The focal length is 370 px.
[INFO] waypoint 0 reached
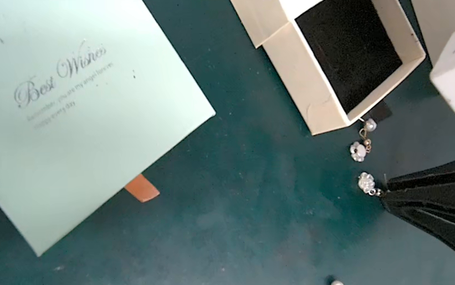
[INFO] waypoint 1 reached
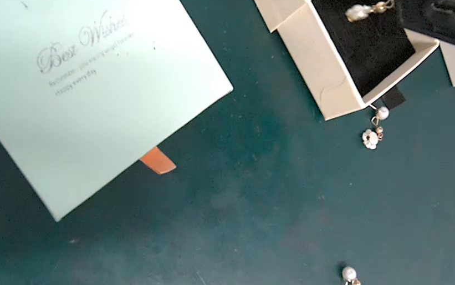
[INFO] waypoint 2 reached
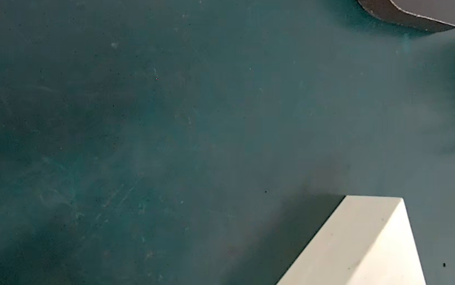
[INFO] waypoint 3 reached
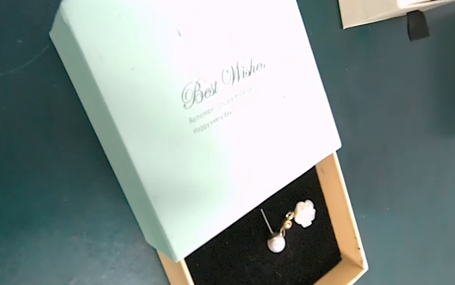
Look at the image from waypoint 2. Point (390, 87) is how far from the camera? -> The distance from the camera to point (390, 87) is 0.291 m.
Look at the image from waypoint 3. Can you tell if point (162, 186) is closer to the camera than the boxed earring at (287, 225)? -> Yep.
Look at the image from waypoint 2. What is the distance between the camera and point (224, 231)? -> The distance between the lens and point (224, 231) is 0.172 m.
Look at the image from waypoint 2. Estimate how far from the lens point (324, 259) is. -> Measured from the camera, point (324, 259) is 0.196 m away.
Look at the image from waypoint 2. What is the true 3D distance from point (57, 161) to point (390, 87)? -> The straight-line distance between point (57, 161) and point (390, 87) is 0.249 m.
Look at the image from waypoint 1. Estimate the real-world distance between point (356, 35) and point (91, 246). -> The actual distance between point (356, 35) and point (91, 246) is close to 0.180 m.
